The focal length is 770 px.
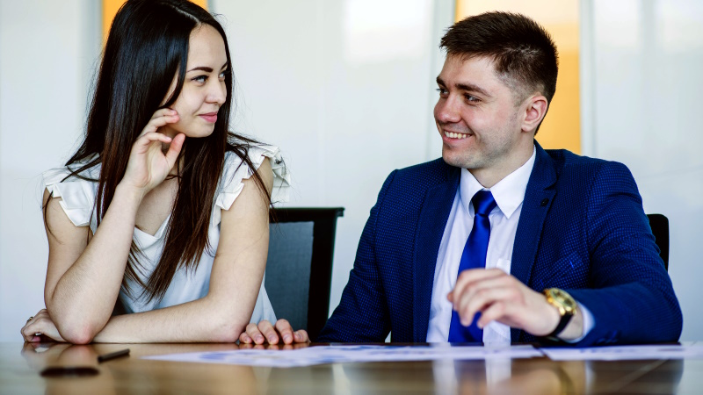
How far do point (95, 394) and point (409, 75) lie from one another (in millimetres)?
2524

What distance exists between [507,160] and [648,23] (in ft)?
4.27

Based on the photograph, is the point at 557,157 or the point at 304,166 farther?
the point at 304,166

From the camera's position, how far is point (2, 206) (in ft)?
11.8

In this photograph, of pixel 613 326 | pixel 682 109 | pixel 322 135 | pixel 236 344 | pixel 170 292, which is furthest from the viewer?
pixel 322 135

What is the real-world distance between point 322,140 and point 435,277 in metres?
1.57

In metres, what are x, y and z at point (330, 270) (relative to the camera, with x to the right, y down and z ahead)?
(-0.06, 0.21, 2.16)

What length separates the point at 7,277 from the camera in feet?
11.7

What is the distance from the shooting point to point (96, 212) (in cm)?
182

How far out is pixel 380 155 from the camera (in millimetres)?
3270

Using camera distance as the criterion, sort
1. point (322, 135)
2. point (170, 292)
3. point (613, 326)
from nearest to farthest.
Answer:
point (613, 326), point (170, 292), point (322, 135)

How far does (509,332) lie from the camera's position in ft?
5.64

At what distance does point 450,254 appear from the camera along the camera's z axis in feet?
6.17

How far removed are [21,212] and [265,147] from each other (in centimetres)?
209

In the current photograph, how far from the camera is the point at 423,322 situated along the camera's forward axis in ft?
5.92

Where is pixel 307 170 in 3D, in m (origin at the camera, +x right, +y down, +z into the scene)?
(-0.19, -0.12, 3.34)

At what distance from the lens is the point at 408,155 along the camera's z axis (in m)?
3.22

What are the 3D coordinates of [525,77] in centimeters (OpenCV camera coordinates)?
(45, -31, 200)

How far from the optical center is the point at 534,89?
2.03m

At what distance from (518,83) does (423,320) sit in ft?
2.19

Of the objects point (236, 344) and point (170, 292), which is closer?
point (236, 344)

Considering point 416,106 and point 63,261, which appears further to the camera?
point 416,106

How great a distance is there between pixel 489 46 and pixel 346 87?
4.67ft
